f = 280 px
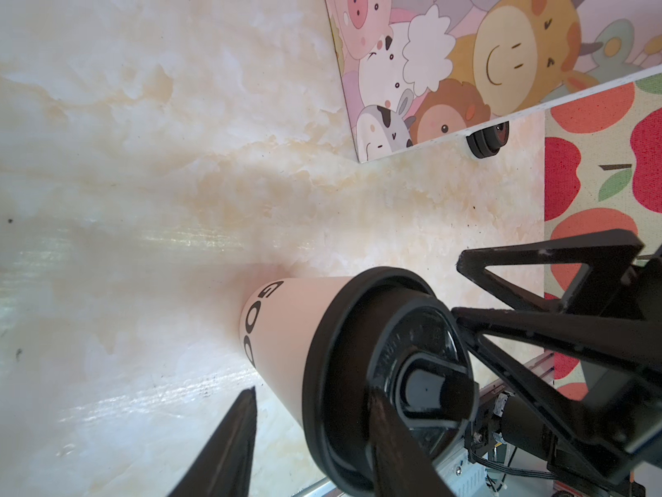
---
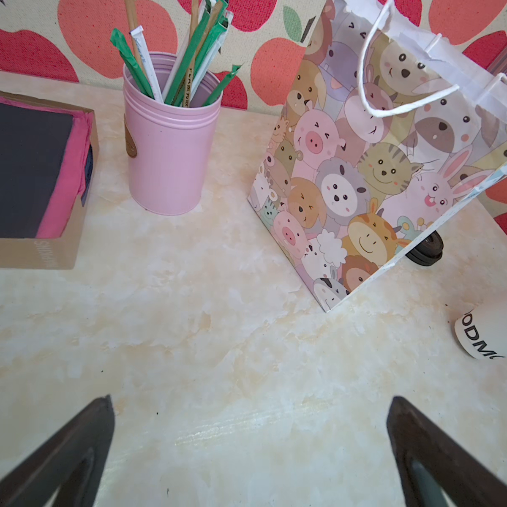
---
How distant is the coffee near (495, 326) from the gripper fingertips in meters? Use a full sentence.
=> The separation between the fingertips and the coffee near (495, 326) measures 0.441 meters.
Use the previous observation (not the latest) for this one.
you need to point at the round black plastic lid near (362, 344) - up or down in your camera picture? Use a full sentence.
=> To line up on the round black plastic lid near (362, 344), the camera view shows the gripper should go up.
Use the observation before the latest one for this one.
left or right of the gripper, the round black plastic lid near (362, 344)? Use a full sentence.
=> To grasp the round black plastic lid near (362, 344), the jaws have to slide right.
